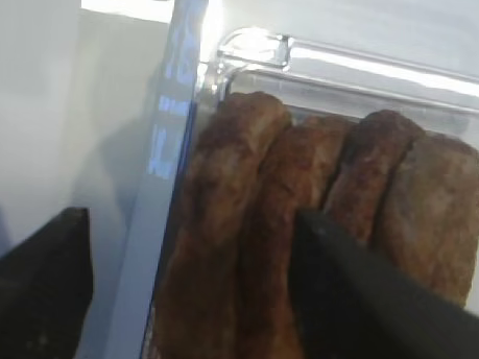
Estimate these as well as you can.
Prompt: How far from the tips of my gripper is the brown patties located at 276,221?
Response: That's about 2.7 cm.

